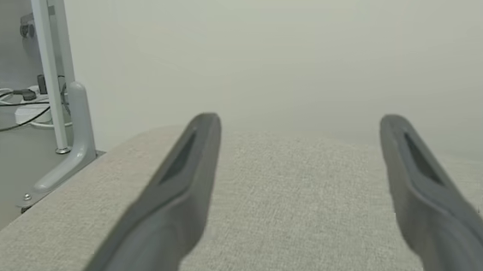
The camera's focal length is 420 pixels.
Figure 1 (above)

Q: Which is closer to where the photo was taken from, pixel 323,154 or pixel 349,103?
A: pixel 323,154
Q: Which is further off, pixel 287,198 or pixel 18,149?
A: pixel 18,149
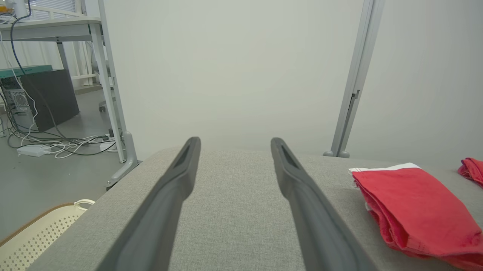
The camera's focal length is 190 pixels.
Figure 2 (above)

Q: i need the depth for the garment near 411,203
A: about 9.9 inches
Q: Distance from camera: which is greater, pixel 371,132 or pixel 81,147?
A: pixel 81,147
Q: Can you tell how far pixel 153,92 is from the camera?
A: about 32.3 inches
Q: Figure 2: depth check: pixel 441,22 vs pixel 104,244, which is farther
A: pixel 441,22
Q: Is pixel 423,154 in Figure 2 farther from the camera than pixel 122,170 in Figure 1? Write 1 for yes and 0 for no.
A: 1
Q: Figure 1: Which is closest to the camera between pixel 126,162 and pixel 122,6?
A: pixel 126,162
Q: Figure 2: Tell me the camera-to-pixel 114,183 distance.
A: about 33.7 inches
